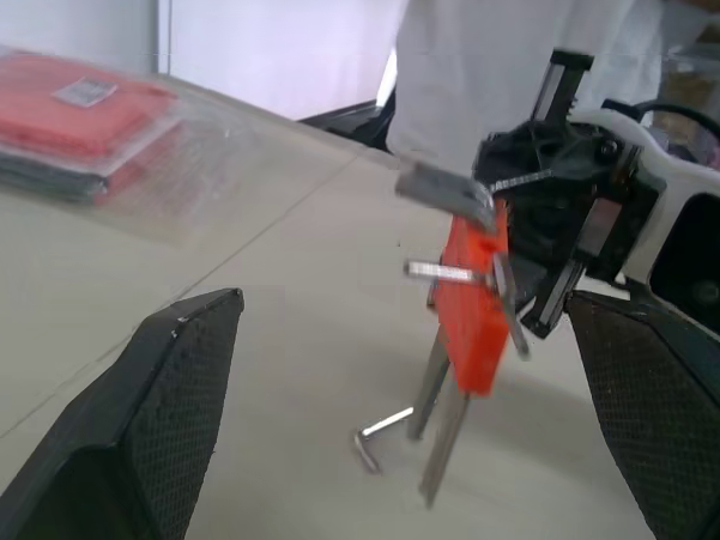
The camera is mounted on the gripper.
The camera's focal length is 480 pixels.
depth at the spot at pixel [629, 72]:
25.3 inches
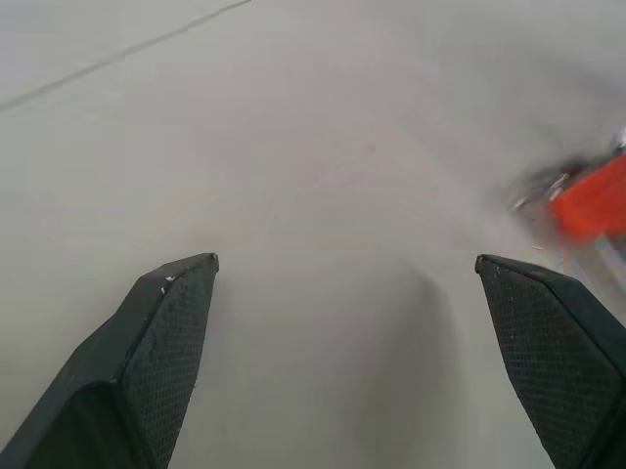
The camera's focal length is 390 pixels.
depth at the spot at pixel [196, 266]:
3.3 inches
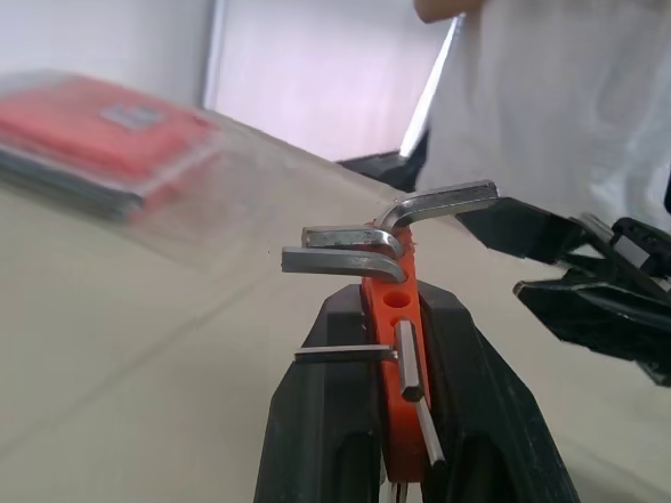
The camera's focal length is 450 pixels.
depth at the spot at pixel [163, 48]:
36.5 inches
